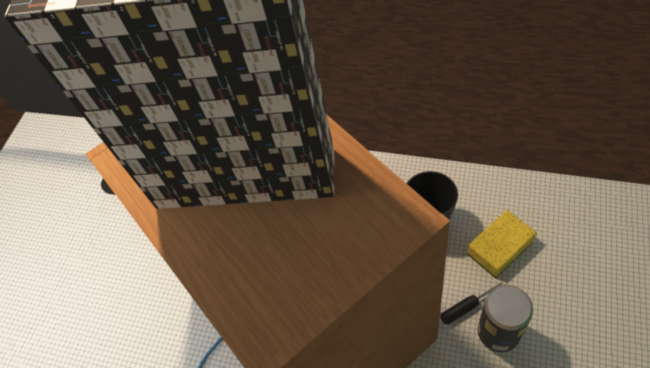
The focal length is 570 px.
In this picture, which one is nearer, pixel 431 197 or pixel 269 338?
pixel 269 338

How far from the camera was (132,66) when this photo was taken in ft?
1.439

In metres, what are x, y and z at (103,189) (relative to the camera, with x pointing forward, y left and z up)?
(1.150, 0.446, -0.012)

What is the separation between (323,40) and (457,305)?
5.928 feet

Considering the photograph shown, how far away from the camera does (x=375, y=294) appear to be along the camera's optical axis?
56.6 centimetres

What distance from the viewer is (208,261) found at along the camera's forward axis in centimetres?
58.6

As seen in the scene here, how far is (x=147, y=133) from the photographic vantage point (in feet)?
1.679

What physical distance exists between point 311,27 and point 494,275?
1.852 m

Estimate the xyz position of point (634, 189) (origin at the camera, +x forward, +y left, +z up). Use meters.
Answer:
(1.003, -0.542, -0.010)

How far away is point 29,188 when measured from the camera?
1.187 meters

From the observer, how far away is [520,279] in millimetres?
947

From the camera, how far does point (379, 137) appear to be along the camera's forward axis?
2195 mm

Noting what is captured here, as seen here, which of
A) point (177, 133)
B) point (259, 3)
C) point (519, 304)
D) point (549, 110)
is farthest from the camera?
point (549, 110)

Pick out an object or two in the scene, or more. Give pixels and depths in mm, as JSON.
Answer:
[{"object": "sponge", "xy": [501, 243], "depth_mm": 945}, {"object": "can", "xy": [504, 318], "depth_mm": 796}, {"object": "screwdriver", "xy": [462, 307], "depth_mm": 914}]

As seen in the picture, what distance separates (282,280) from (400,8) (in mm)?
2201

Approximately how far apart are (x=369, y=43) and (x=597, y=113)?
37.38 inches

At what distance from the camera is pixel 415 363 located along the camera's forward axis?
0.899m

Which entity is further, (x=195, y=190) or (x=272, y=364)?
(x=195, y=190)
